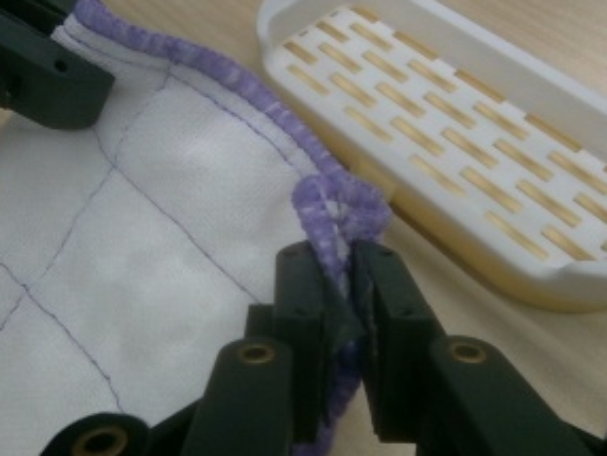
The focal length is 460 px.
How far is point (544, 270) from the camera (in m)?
0.132
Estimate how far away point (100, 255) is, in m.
0.119
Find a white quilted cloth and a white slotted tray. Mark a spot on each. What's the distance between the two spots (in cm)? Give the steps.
White quilted cloth: at (75, 259), depth ≈ 12.4 cm
White slotted tray: at (584, 287), depth ≈ 12.8 cm
Gap in the image plane ≈ 14.0 cm
Depth gap = 12.8 − 12.4 = 0.4 cm
Total distance = √(gap in the image plane² + depth gap²) = √(14.0² + 0.4²) = 14.0 cm
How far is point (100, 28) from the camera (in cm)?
9.4
